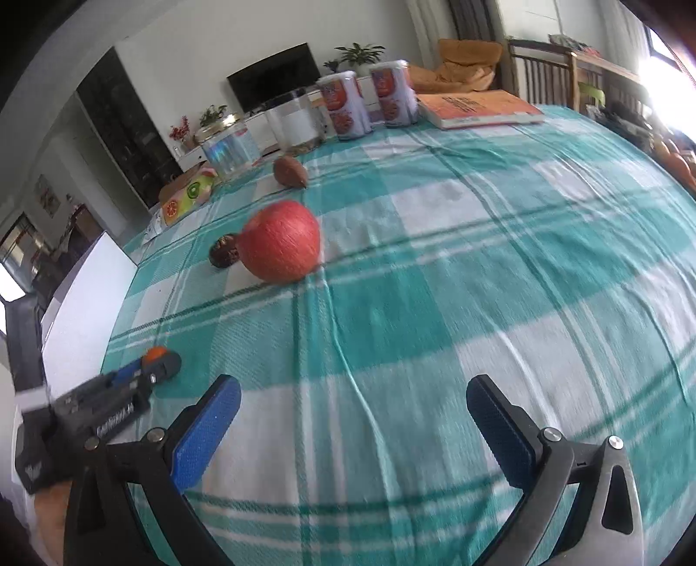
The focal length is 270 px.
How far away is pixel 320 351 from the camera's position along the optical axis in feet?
0.551

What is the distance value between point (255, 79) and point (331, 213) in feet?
8.993

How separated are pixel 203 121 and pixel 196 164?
0.483 meters

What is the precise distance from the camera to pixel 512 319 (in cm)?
14.2

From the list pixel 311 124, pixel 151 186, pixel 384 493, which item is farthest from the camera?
pixel 151 186

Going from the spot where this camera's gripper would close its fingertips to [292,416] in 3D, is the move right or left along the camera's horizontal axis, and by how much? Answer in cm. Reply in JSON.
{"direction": "left", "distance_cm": 3.6}

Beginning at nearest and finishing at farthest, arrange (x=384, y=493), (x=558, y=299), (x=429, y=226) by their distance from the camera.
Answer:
(x=384, y=493) < (x=558, y=299) < (x=429, y=226)

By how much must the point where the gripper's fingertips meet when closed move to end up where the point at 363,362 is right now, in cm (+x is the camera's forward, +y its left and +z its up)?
(2.6, -0.6, 0.0)

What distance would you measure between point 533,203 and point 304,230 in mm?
205

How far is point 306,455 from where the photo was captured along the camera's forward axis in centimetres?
12.9

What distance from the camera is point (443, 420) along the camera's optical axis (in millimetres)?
121

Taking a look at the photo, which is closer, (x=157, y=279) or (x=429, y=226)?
(x=429, y=226)

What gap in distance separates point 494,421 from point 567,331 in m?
0.096

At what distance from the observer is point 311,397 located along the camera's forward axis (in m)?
0.150

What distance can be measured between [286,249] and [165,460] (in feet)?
0.501

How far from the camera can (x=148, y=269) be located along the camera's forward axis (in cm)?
34.6

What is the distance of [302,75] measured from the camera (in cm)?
187.2

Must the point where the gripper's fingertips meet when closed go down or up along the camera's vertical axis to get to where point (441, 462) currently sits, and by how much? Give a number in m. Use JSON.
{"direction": "down", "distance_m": 0.043}

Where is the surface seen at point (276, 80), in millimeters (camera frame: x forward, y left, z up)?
(1876, 734, 2124)

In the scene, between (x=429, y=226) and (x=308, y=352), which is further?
(x=429, y=226)

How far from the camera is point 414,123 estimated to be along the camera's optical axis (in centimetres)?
37.3

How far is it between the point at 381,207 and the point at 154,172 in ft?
11.046

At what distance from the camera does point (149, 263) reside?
0.358 meters

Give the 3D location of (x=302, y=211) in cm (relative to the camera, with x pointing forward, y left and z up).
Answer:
(19.0, 3.7, 6.6)

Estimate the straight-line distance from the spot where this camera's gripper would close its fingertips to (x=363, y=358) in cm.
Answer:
2.8

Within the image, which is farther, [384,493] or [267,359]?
[267,359]

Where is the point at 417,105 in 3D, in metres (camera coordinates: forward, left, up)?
(0.376, -0.117, 0.347)
